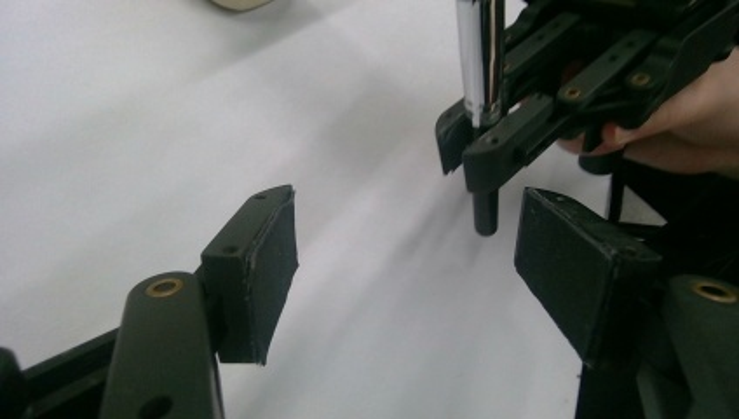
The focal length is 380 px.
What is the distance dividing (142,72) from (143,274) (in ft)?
0.38

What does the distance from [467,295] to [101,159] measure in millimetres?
198

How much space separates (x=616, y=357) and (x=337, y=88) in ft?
0.74

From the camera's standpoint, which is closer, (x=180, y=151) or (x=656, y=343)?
(x=656, y=343)

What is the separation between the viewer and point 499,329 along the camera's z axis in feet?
0.70

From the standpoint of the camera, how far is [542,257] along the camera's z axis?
98 mm

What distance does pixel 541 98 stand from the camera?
0.474 ft

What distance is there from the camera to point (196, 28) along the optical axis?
0.770 feet

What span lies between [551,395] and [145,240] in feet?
0.72

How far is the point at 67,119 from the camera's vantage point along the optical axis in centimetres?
17.5

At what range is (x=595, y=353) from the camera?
7.8 centimetres

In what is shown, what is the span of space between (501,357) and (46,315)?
0.674 feet

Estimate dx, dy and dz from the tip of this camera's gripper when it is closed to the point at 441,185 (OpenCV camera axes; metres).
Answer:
(0.038, -0.018, 0.139)

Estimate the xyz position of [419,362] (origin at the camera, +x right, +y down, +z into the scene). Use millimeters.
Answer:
(24, 75, 185)

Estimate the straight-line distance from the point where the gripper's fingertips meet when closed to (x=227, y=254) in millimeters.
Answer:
55

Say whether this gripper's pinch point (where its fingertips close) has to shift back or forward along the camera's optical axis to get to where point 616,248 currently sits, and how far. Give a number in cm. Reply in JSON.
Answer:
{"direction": "back", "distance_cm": 3.8}

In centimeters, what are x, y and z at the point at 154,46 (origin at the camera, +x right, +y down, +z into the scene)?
(-12.4, -9.4, 21.6)

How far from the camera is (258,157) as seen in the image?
0.678ft

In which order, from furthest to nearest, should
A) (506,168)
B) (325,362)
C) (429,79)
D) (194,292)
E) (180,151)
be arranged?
(429,79)
(180,151)
(325,362)
(506,168)
(194,292)

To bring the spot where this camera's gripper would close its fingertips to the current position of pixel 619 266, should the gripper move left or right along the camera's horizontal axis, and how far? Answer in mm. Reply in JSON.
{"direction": "right", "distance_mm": 38}

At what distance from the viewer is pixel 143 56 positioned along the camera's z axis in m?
0.21

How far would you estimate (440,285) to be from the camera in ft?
0.70

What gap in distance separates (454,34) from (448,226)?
8.26 inches

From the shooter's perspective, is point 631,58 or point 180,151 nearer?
point 631,58

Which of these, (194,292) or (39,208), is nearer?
(194,292)

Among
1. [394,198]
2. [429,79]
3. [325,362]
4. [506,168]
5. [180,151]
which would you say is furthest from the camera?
[429,79]

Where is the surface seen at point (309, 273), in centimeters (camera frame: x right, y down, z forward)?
(-3.0, 3.1, 18.5)
